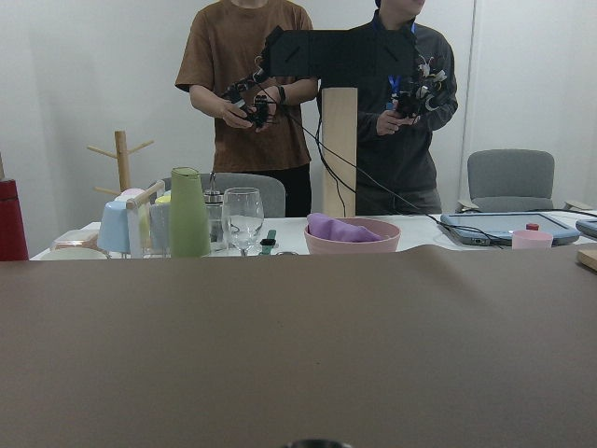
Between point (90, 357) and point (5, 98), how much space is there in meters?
2.509

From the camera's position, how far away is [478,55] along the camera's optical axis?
2.490m

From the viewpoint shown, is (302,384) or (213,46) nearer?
(302,384)

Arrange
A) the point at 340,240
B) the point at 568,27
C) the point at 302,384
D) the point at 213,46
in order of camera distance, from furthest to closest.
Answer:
the point at 568,27 > the point at 213,46 > the point at 340,240 > the point at 302,384

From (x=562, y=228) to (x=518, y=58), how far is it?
5.940 feet

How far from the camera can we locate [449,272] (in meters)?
0.627

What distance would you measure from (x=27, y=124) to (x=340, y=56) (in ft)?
6.574

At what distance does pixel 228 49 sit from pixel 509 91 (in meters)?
1.814

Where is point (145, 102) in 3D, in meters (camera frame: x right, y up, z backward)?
(-0.859, 0.698, -2.433)

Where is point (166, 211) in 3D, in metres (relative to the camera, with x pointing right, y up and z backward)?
(-0.247, 0.028, -0.810)

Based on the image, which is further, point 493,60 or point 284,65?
point 493,60

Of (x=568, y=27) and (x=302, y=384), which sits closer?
(x=302, y=384)

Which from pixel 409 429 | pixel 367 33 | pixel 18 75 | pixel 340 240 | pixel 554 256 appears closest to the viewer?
pixel 409 429

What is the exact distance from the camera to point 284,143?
1639 mm

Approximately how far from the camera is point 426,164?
5.517 ft

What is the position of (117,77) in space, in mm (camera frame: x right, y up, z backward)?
(-1001, 823, -2384)

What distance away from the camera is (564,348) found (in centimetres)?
42.5

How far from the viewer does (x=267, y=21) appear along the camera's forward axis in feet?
5.152

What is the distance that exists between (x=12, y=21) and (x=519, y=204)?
281.7 centimetres

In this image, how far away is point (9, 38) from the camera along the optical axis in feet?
7.444

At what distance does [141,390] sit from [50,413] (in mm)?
68

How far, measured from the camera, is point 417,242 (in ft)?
3.704

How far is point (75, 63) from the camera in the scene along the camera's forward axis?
92.18 inches
